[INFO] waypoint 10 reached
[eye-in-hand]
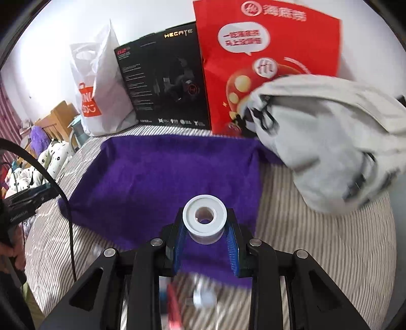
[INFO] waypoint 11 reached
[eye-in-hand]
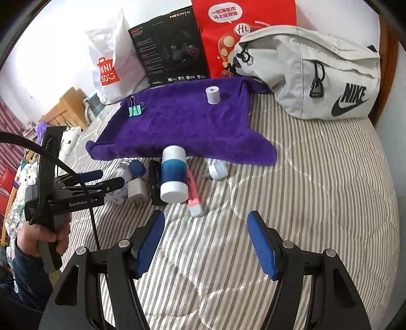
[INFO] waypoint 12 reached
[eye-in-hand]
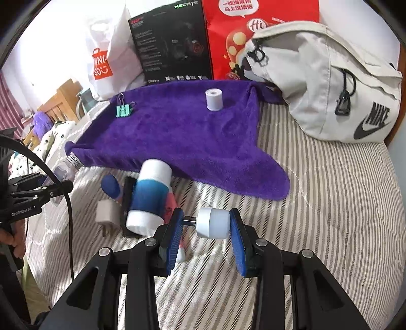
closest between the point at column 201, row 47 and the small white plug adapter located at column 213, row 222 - the small white plug adapter located at column 213, row 222
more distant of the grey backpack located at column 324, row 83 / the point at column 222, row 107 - the point at column 222, row 107
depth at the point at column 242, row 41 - 21.5 cm
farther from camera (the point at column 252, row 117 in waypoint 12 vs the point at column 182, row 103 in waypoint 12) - the point at column 182, row 103 in waypoint 12
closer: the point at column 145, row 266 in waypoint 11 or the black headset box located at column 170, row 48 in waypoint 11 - the point at column 145, row 266 in waypoint 11
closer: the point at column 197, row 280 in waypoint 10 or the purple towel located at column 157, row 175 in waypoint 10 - the point at column 197, row 280 in waypoint 10
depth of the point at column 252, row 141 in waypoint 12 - 16.6 cm
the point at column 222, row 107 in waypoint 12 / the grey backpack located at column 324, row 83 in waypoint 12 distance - 17.9 cm
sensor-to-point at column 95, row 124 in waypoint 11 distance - 43.5 cm
